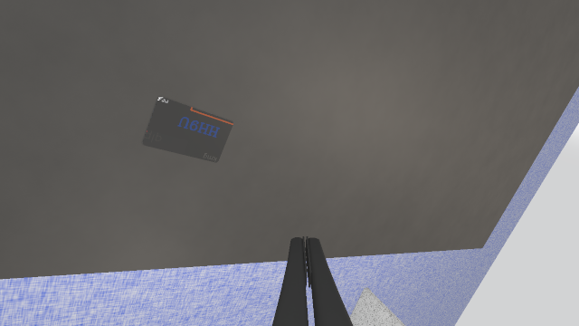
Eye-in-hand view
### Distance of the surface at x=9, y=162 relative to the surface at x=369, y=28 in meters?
Close to 0.417m.

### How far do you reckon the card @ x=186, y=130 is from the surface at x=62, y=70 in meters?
Close to 0.116m.

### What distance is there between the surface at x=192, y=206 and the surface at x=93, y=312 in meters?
They're about 1.199m apart.

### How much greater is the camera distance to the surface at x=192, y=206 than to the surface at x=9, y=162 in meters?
Something like 0.109m.

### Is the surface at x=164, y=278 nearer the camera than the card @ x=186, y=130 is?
Nope.

